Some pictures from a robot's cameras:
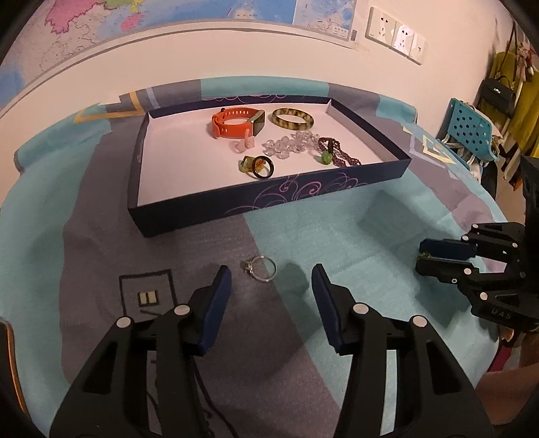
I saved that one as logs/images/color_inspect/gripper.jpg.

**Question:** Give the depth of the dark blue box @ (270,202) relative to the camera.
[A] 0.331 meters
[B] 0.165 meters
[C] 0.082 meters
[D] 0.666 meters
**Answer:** [B] 0.165 meters

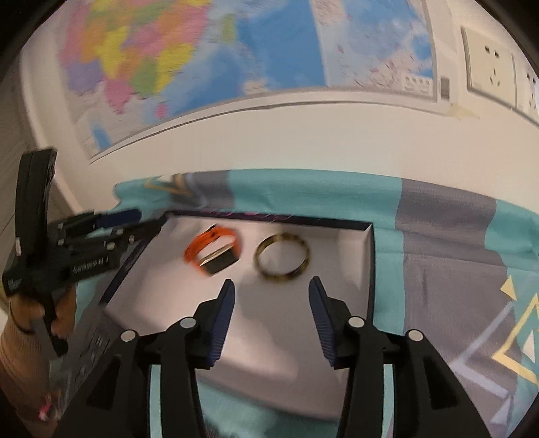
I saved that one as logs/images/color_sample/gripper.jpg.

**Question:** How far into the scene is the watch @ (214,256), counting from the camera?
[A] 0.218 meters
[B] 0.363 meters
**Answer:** [A] 0.218 meters

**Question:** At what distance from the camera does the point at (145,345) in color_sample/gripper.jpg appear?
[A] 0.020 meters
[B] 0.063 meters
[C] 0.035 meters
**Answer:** [B] 0.063 meters

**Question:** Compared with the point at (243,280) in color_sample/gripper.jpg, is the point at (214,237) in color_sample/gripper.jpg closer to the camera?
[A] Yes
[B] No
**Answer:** [B] No

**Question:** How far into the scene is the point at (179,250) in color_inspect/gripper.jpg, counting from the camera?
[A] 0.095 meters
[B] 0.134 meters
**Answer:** [B] 0.134 meters

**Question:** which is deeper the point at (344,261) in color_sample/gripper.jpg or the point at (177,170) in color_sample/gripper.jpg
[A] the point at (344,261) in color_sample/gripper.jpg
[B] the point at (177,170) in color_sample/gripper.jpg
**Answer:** [B] the point at (177,170) in color_sample/gripper.jpg

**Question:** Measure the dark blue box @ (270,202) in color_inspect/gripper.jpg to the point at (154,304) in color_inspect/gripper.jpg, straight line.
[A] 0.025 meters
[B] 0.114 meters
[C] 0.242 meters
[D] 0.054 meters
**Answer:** [B] 0.114 meters

